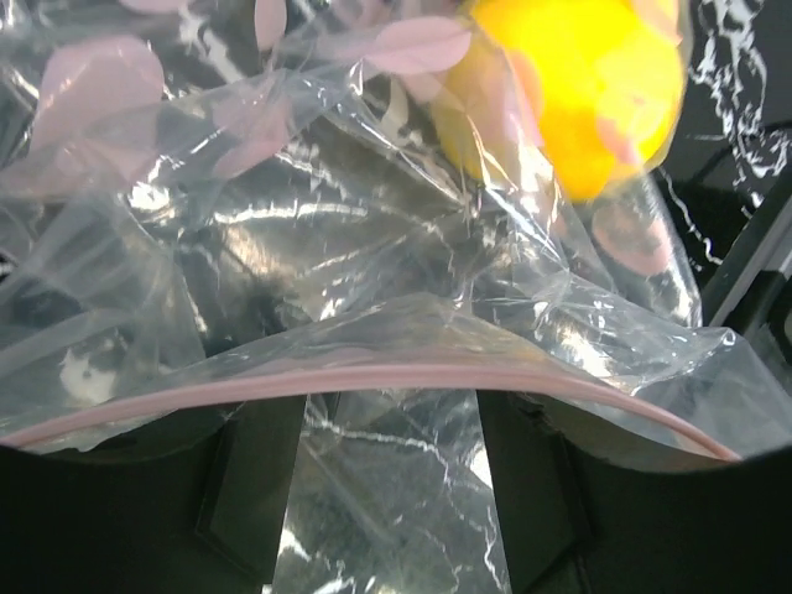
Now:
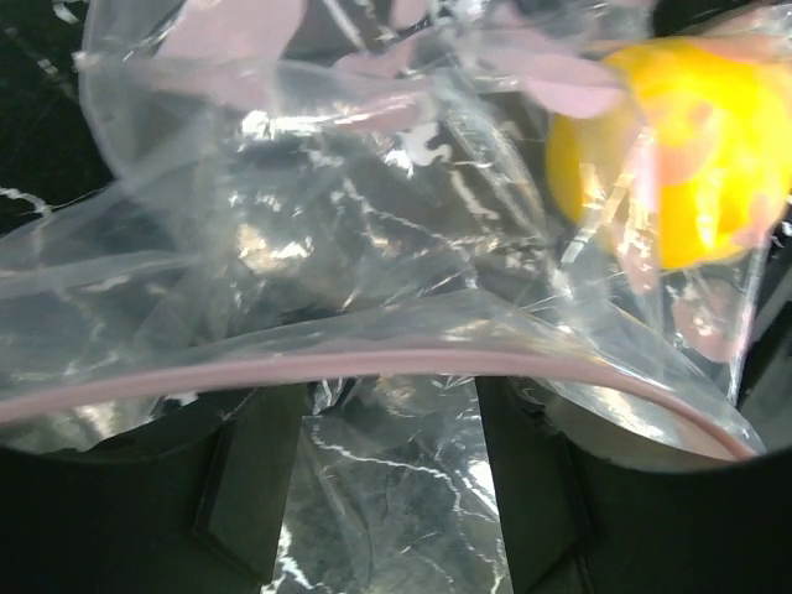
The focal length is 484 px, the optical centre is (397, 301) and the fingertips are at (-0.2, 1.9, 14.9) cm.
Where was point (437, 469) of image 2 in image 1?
[425, 441]
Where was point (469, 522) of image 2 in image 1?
[459, 493]
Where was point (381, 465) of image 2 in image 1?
[371, 441]
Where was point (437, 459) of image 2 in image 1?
[424, 432]
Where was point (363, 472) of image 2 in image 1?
[353, 447]
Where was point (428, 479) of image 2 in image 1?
[417, 452]
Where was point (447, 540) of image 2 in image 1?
[438, 509]
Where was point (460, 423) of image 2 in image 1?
[445, 397]
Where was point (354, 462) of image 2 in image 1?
[345, 438]
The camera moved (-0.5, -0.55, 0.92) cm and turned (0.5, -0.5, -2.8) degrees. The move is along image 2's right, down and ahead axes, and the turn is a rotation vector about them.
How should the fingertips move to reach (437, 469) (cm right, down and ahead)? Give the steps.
Match in image 1: (425, 441)
Lens distortion: small
With the camera's turn undone = (425, 441) rotated by (-0.5, 0.5, 2.8) degrees = (422, 447)
Shift in y = 447 - 469 = -22 px
Pixels from centre = 447 - 301 = 146 px
Depth = (focal length * move down - pixels from centre * move ahead) / shift = (484 * (-0.55) - 146 * 0.92) / (-22) = (-266.2 - 134.32) / (-22) = -400.52 / (-22) = 18.2 cm
Right of the camera = (x - centre x) * depth / focal length = (437 - 397) * 18.2 / 484 = 1.5 cm
Down from the camera = (y - centre y) * depth / focal length = (469 - 301) * 18.2 / 484 = 6.3 cm
Offset = (right, down, depth) - fingertips = (1.5, 6.3, 18.2) - (-0.2, 1.9, 14.9) = (1.7, 4.4, 3.3) cm
Would closing now pinch that exact spot? no
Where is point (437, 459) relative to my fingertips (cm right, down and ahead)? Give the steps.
Match in image 1: (424, 432)
Lens distortion: small
With the camera's turn undone = (424, 432) rotated by (-0.5, 0.5, 2.8) degrees = (422, 438)
Shift in y = 438 - 459 = -21 px
Pixels from centre = 438 - 301 = 137 px
Depth = (focal length * move down - pixels from centre * move ahead) / shift = (484 * (-0.55) - 137 * 0.92) / (-21) = (-266.2 - 126.04) / (-21) = -392.24 / (-21) = 18.7 cm
Right of the camera = (x - centre x) * depth / focal length = (437 - 397) * 18.7 / 484 = 1.5 cm
Down from the camera = (y - centre y) * depth / focal length = (459 - 301) * 18.7 / 484 = 6.1 cm
Offset = (right, down, depth) - fingertips = (1.5, 6.1, 18.7) - (-0.2, 1.9, 14.9) = (1.7, 4.2, 3.8) cm
Would closing now pinch that exact spot? no
